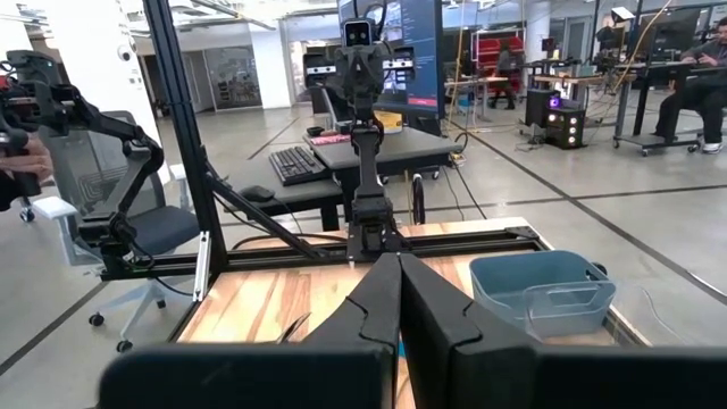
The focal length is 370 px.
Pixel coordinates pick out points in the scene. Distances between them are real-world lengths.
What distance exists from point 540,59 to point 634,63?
1262 mm

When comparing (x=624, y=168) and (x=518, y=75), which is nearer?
(x=624, y=168)

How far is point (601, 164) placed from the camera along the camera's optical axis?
4.164 m

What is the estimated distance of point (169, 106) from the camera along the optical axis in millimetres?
718

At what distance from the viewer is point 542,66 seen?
521.8 centimetres

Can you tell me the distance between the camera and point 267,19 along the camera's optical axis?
16.877ft

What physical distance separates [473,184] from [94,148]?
3.222 meters

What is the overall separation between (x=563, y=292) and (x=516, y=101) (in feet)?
20.140

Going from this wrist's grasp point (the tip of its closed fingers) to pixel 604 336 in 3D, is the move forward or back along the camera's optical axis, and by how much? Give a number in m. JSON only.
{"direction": "forward", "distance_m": 0.466}

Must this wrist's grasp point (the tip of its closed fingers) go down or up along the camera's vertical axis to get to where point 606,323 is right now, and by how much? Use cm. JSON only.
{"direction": "down", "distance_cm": 17.2}

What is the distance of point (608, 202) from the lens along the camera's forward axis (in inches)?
125.28

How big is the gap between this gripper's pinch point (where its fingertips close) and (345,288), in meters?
0.670

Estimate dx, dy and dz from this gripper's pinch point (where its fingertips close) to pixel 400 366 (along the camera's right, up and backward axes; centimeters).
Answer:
(4.4, -22.2, -44.5)

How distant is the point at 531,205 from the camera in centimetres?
325.3

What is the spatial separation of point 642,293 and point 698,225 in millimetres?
1190

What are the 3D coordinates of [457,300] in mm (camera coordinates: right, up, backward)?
(19, -19, -74)

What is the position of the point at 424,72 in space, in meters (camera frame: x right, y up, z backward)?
(0.166, 0.372, -1.022)

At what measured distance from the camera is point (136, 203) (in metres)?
2.219

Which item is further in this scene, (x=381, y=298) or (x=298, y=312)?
(x=298, y=312)

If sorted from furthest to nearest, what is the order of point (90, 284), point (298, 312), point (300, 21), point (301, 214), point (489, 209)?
point (300, 21) → point (489, 209) → point (90, 284) → point (301, 214) → point (298, 312)

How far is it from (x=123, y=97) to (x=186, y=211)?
226.6cm

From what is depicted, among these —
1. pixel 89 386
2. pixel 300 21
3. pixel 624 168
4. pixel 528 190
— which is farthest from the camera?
pixel 300 21

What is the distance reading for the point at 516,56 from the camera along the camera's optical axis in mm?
5472

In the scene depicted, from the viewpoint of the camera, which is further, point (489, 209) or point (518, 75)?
point (518, 75)

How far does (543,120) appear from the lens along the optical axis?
5164 mm

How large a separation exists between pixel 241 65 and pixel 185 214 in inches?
152.48

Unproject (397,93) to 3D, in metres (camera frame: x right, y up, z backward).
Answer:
(0.102, 0.354, -1.160)
